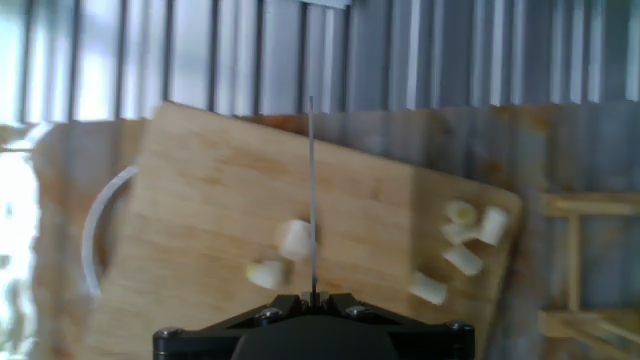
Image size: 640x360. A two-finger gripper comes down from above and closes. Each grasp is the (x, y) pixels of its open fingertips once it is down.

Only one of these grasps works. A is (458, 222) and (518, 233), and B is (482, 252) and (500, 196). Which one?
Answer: B

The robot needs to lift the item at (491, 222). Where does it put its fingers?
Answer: [[484, 253], [495, 195]]

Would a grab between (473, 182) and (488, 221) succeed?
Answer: No

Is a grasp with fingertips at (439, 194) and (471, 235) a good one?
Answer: Yes

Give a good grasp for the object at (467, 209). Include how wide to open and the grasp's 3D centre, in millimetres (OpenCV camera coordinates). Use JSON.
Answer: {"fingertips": [[454, 235], [461, 189]], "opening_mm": 41, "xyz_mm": [119, 32, 398]}

